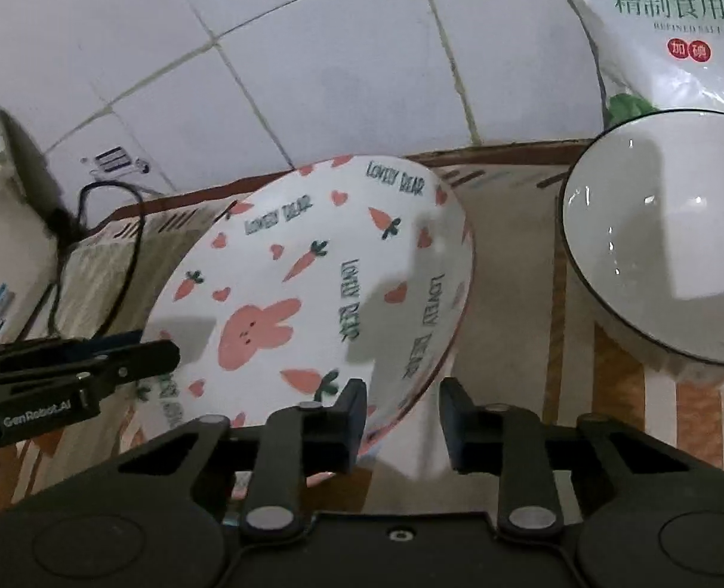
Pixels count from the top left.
**From where this photo was taken, how far away is the spot at <647, 399>? Measure in centimeters.**
14.1 centimeters.

**Between the spot at <585, 131> and the spot at <564, 407>, which is nearer the lens?**
The spot at <564, 407>.

**Distance of the spot at <459, 217> from the lens? Measure in centimeters.**
19.5 centimeters.

**what depth is the spot at <655, 274> at
Measure in centimeters.**
15.6 centimeters.

**Would the spot at <57, 406> be farther from the viewpoint than the spot at <289, 4>? Answer yes or no.**
No.

**How far is it from the spot at <289, 4> over to the spot at <655, 274>? Measure in centimeters.**
25.2 centimeters.

